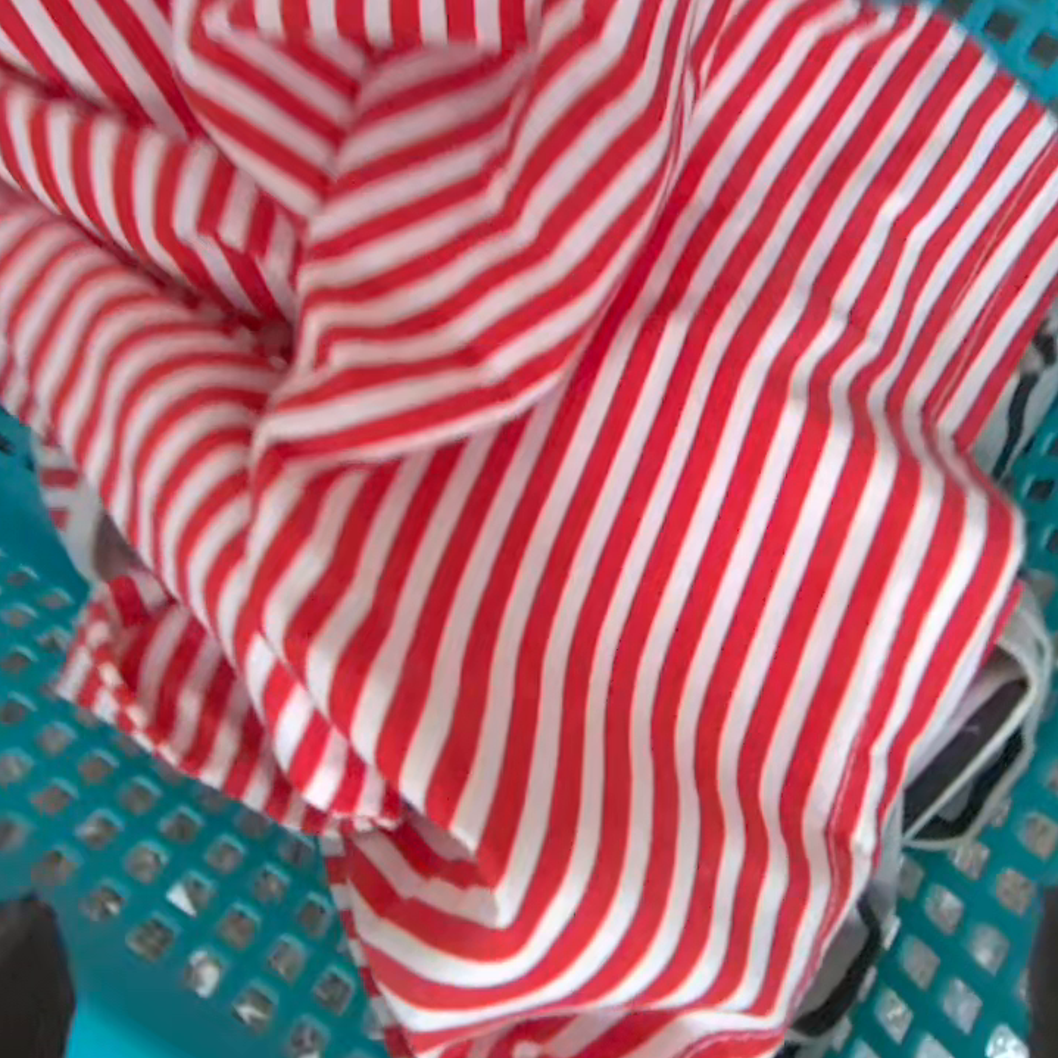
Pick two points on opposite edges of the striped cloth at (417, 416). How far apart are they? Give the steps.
Real size ~ 22.1 cm
Edges: (63, 677), (949, 26)
Apparent size = sqrt((949 - 63)**2 + (677 - 26)**2) = 1099 px
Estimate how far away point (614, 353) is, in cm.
18.6
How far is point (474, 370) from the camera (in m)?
0.177
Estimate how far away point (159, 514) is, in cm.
17.6
